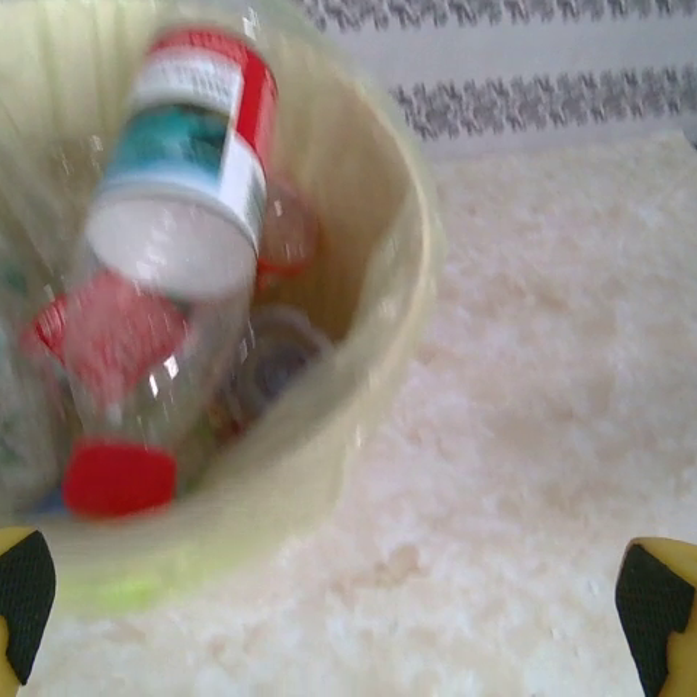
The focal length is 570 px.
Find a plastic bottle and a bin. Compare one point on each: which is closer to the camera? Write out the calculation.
Plastic bottle: at (157, 304), depth ~ 20.8 cm
Bin: at (57, 61), depth ~ 29.8 cm
Compare the depths: 20.8 < 29.8
Closer to the camera: plastic bottle
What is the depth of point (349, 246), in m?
0.312
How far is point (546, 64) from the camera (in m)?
0.614
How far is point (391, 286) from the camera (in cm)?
20.5
